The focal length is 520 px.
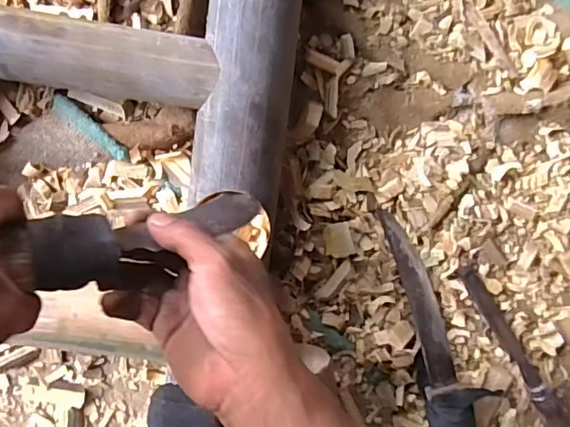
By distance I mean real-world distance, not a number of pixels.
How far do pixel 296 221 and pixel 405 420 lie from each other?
8.84 inches

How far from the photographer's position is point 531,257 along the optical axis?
0.534 meters

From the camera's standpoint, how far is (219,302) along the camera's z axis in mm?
296

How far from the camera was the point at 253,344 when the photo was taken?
29.1 centimetres

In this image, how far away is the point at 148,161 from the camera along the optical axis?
467 mm

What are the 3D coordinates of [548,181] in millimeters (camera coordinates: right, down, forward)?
(251, -32, 524)

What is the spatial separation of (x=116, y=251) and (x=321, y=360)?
0.767ft

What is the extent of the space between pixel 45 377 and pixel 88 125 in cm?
23.8

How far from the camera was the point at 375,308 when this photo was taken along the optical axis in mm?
521

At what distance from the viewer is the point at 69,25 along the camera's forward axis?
38.7 cm

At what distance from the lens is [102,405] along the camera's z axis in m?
0.496

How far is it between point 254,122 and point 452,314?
0.283 metres

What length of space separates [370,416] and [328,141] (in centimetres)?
26.9

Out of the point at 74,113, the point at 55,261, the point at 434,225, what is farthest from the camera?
the point at 434,225

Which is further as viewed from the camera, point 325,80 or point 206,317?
point 325,80

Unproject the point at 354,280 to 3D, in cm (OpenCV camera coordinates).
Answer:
(6.5, 6.2, 51.2)

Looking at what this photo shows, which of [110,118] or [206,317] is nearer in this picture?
[206,317]

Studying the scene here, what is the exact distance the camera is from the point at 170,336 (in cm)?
33.8

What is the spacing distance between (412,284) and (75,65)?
0.359m

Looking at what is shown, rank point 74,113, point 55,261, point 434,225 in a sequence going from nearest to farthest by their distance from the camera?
point 55,261
point 74,113
point 434,225

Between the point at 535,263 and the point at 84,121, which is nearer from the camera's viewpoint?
the point at 84,121

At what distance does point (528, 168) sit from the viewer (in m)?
0.522

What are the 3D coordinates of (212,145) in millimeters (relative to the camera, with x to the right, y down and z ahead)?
(-59, -55, 413)
